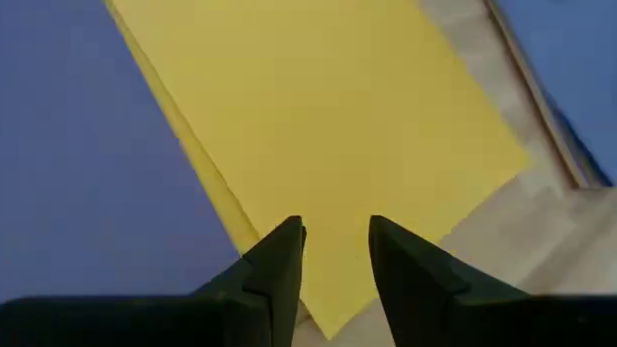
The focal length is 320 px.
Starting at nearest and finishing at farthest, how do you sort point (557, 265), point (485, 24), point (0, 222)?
point (0, 222)
point (557, 265)
point (485, 24)

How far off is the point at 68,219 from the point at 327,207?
157 mm

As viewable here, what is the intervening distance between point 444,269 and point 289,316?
0.124ft

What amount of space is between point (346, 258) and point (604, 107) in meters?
0.330

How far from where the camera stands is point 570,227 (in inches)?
11.27

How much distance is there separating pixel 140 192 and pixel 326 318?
0.141 metres

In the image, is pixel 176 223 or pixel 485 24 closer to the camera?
pixel 176 223

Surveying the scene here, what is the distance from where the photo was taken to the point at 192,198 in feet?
0.669

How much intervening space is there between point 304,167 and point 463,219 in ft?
0.447

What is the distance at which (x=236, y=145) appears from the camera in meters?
0.221

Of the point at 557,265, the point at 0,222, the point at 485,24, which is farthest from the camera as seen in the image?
the point at 485,24

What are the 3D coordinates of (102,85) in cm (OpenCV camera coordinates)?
(-13.3, -5.7, 20.8)

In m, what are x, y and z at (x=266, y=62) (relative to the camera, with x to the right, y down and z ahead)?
(-0.032, -0.084, 0.245)

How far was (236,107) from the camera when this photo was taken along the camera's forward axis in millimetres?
228

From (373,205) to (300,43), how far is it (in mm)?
139

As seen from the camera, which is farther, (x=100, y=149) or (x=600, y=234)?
(x=600, y=234)

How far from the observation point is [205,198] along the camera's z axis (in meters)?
0.206

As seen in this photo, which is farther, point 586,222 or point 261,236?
point 586,222

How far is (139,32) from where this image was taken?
0.734ft

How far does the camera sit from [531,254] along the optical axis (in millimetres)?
267

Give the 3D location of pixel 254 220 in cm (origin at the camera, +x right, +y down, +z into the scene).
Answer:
(-3.5, 3.1, 21.1)

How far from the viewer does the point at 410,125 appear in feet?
0.872

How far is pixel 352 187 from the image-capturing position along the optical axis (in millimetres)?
236
